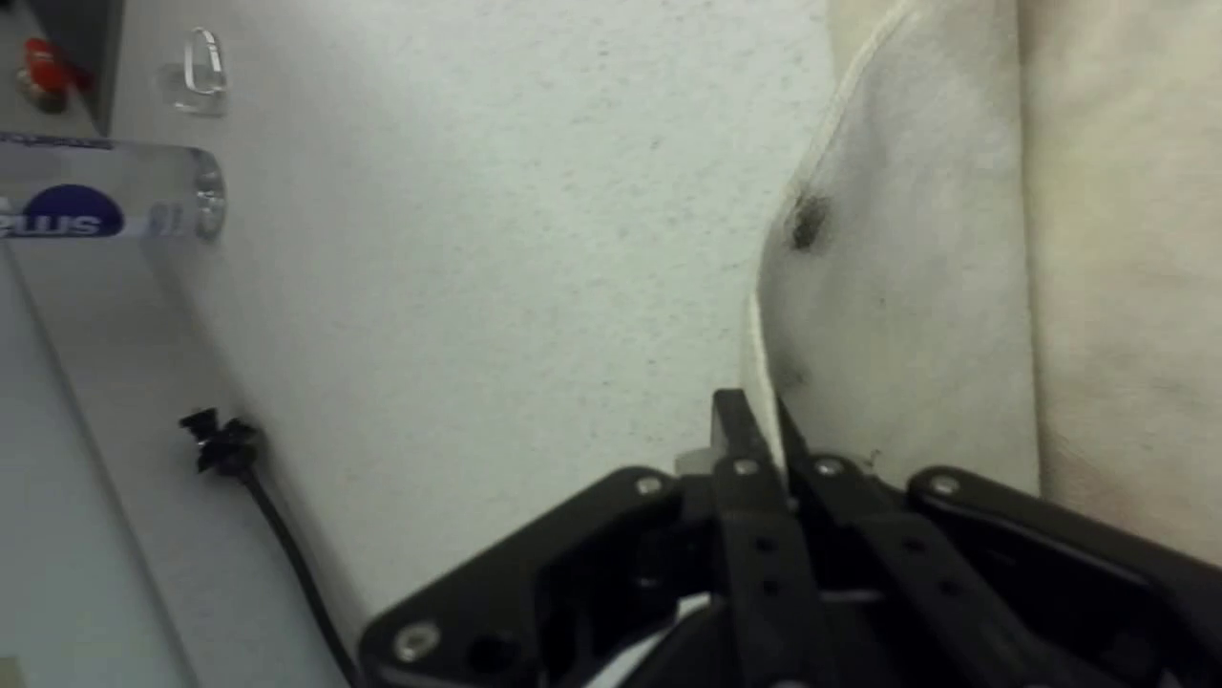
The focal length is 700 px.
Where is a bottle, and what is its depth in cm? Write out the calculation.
Pixel: (87, 187)
Opposite edges: (112, 141), (112, 236)
Apparent span = 236 - 141 = 95 px
Actual span ≈ 7.1 cm
Distance from the camera = focal length * actual span / apparent span = 700 * 7.1 / 95 = 52.3 cm
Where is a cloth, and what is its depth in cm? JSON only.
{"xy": [986, 333], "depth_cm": 20.9}
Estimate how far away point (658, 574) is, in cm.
12.3
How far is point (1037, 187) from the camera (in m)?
0.212
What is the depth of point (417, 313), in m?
0.428
